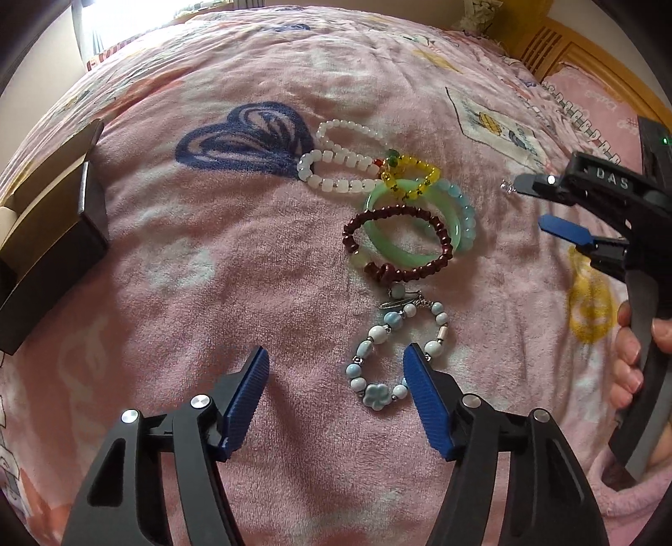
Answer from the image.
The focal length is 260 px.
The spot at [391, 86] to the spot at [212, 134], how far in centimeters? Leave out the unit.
22.4
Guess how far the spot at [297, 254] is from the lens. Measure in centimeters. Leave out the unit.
15.5
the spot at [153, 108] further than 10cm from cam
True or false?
True
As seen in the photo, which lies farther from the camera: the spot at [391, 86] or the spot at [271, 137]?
spot at [391, 86]
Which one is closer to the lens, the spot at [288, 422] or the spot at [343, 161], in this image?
spot at [288, 422]
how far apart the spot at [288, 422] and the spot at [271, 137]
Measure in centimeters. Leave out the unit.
21.2
